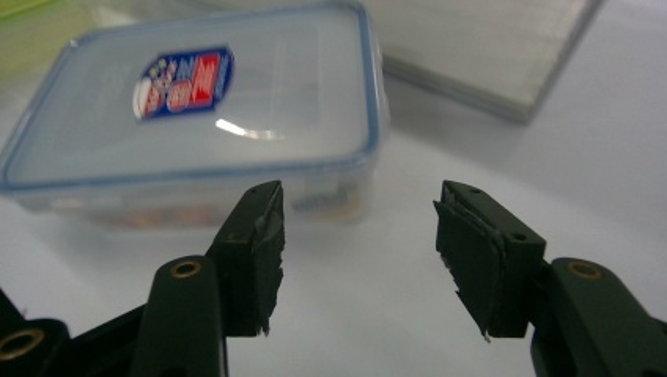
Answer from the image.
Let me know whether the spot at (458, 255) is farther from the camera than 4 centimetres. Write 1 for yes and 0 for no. 1
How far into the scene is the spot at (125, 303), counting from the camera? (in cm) 19.7
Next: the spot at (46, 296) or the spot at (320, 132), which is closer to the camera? spot at (320, 132)
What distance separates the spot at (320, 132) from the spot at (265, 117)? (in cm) 2.8
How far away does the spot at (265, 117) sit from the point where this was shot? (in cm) 16.3
